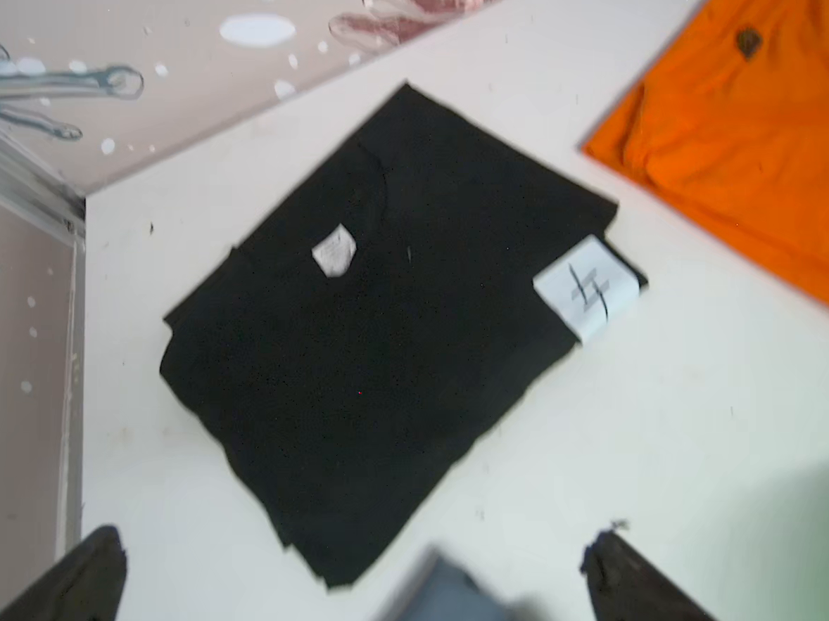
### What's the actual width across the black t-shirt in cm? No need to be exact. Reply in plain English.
For the black t-shirt, the width is 29 cm.

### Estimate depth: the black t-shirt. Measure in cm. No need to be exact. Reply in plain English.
The black t-shirt has a depth from the camera of 31 cm.

